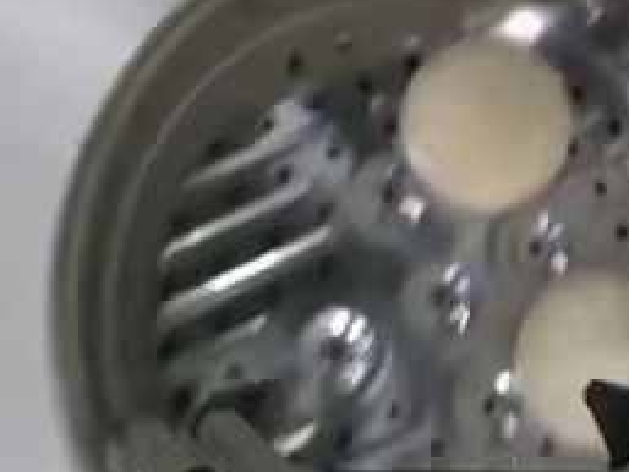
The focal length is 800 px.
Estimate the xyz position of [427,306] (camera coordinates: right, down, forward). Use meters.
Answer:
(0.051, 0.031, 0.353)

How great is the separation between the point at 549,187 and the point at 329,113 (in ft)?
0.351

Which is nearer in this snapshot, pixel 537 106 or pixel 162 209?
pixel 537 106

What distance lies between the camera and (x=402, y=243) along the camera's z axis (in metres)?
0.357

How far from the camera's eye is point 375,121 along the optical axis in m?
0.364

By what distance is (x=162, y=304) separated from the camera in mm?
349

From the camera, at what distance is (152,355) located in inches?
13.54

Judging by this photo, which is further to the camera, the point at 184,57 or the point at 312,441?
the point at 312,441

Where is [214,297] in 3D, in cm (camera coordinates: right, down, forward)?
(-4.2, 2.6, 35.0)

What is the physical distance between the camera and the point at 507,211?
1.180 ft

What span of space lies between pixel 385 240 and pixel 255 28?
0.359ft

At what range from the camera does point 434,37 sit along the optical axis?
0.371 meters

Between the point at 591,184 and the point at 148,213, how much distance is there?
0.199 m

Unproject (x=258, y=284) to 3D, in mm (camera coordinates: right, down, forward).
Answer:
(-23, 21, 351)

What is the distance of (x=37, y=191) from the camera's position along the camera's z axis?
0.504 metres

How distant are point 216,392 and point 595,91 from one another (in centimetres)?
22.2

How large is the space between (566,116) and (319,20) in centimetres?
12.1

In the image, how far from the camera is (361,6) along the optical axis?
0.369 metres

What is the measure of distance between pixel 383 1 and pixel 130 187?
0.143 metres

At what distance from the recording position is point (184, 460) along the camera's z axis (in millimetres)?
164
